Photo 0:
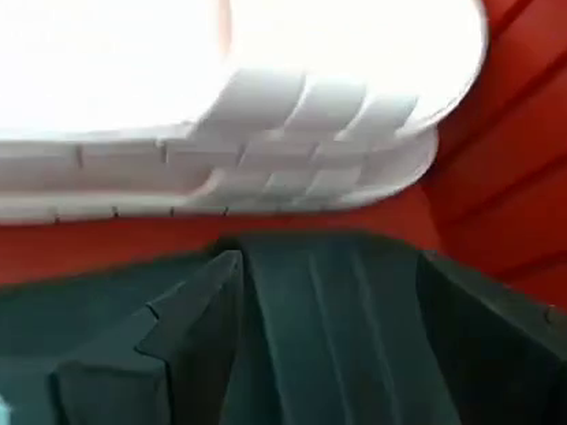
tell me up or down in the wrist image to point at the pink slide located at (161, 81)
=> up
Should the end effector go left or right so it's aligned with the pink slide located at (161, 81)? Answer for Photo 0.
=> left
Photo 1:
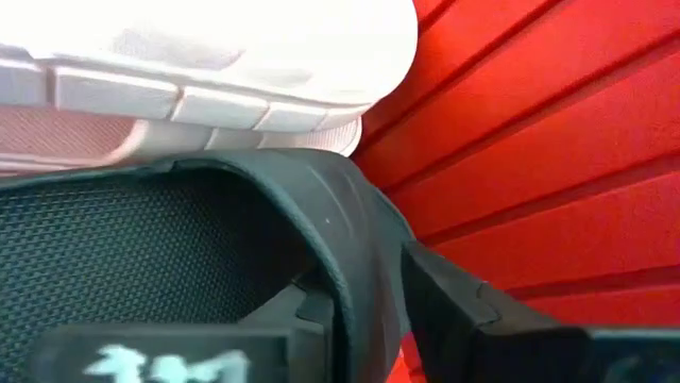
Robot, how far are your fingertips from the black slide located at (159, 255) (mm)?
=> 79
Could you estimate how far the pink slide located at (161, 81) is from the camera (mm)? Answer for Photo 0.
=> 140
